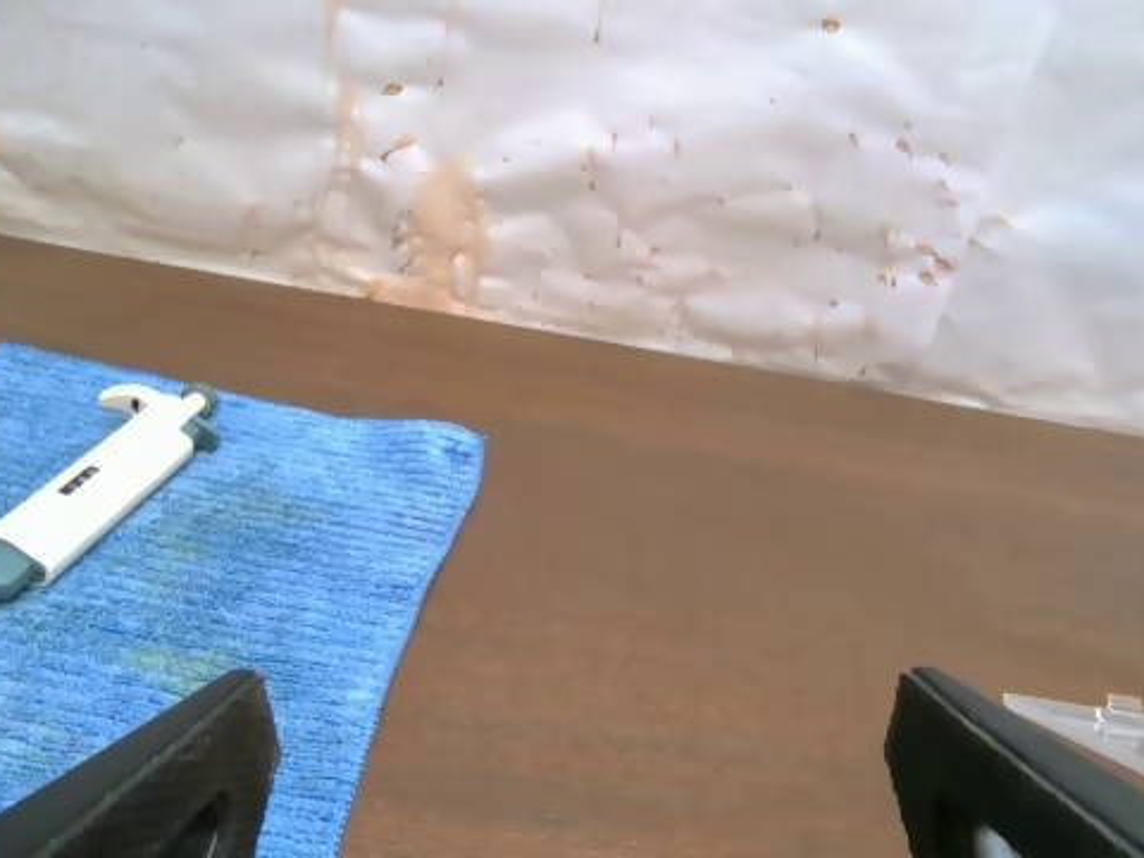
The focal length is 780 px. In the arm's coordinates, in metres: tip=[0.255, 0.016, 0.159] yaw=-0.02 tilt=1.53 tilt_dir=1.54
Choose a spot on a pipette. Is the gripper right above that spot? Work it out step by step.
Pipette: at (79, 499)
Where the gripper would land: below the picture
Offset right in the picture ≈ -0.196 m
Offset up in the picture ≈ 0.191 m
Picture right, in the arm's axes = (cos(yaw), sin(yaw)) = (cos(-0.02), sin(-0.02)) = (1.000, -0.020)
Picture up, in the arm's axes = (-sin(yaw), cos(yaw)) = (0.020, 1.000)
Move = offset right × picture right + offset up × picture up = -0.196 × (1.000, -0.020) + 0.191 × (0.020, 1.000) = (-0.192, 0.195) m
Goal = tip + move = (0.255, 0.016) + (-0.192, 0.195) = (0.063, 0.211) m
Length of the move = √((-0.192)² + 0.195²) = 0.274 m
Lined up (within 0.02 m)? 0.274 ≥ 0.02, so no
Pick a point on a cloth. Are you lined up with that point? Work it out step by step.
Cloth: at (294, 573)
Where the gripper would land: below the picture
Offset right in the picture ≈ -0.103 m
Offset up in the picture ≈ 0.190 m
Picture right, in the arm's axes = (cos(yaw), sin(yaw)) = (cos(-0.02), sin(-0.02)) = (1.000, -0.020)
Picture up, in the arm's axes = (-sin(yaw), cos(yaw)) = (0.020, 1.000)
Move = offset right × picture right + offset up × picture up = -0.103 × (1.000, -0.020) + 0.190 × (0.020, 1.000) = (-0.099, 0.192) m
Goal = tip + move = (0.255, 0.016) + (-0.099, 0.192) = (0.156, 0.208) m
Length of the move = √((-0.099)² + 0.192²) = 0.216 m
Lined up (within 0.02 m)? 0.216 ≥ 0.02, so no
